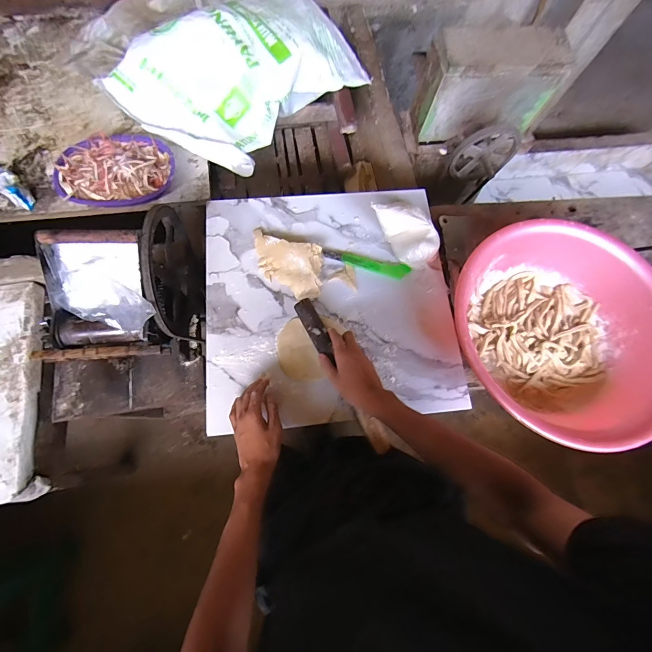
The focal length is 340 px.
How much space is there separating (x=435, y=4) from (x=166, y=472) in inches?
86.83

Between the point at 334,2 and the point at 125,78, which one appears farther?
the point at 334,2

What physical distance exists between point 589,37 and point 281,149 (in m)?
1.45

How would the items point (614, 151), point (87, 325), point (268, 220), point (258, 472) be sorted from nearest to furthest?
point (258, 472), point (87, 325), point (268, 220), point (614, 151)

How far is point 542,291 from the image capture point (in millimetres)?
776

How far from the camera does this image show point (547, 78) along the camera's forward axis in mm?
916

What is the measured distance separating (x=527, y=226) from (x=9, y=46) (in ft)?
5.43

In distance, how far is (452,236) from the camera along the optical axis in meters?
0.78

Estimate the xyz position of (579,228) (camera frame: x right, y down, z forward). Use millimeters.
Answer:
(508, -195, 681)

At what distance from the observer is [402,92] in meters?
1.73

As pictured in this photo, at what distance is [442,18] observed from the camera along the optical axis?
4.739ft

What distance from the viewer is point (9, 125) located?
3.369 feet

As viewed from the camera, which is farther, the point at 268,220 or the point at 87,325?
the point at 268,220

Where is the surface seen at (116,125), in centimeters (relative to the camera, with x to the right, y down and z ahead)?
(-64.2, -61.4, 103.9)

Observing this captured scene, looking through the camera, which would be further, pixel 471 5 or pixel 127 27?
pixel 471 5

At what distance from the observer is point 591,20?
55.58 inches

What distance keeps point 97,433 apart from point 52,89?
1.19 metres

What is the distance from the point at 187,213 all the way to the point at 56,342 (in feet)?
1.75

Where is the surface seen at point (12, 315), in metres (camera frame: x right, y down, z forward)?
(-0.817, -0.028, 0.883)

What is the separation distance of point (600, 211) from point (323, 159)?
902mm

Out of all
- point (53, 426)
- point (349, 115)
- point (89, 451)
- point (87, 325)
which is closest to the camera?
point (87, 325)

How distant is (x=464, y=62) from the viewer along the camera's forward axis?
0.84 m

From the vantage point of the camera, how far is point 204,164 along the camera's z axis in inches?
40.16
